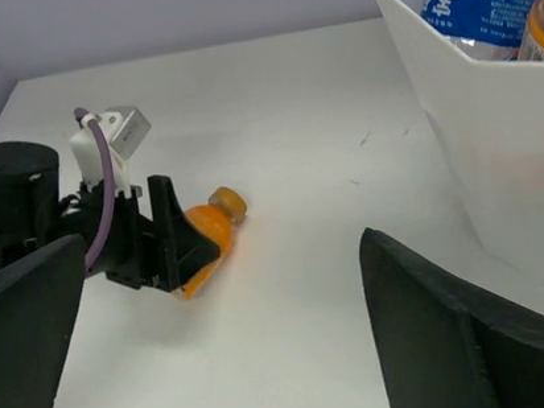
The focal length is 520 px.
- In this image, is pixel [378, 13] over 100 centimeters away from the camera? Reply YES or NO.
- NO.
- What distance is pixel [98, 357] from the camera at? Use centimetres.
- 54.9 centimeters.
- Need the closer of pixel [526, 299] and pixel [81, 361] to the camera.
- Pixel [526, 299].
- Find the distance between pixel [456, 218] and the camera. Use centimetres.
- 48.5 centimeters.
